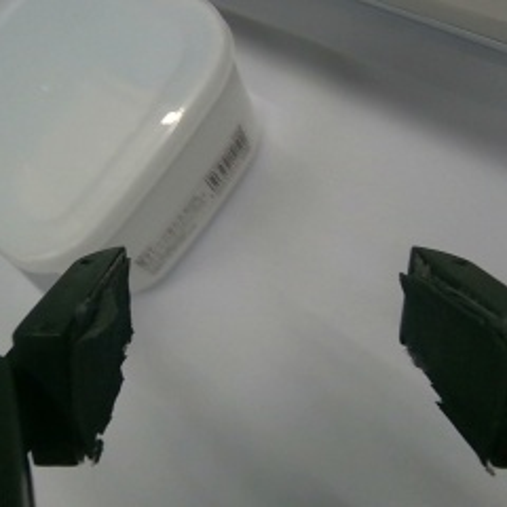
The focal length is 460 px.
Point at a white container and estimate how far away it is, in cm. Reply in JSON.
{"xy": [83, 134], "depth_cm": 15.9}
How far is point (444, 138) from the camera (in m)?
0.18
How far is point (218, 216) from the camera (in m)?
0.20
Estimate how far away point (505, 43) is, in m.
0.18
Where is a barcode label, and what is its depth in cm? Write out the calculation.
Pixel: (161, 248)
Opposite edges: (144, 270), (248, 139)
Span in the image = sqrt((248 - 144)^2 + (270 - 139)^2) = 167 px
Actual span: about 6.7 cm
Distance = focal length * actual span / span in the image = 460 * 6.7 / 167 = 18.5 cm
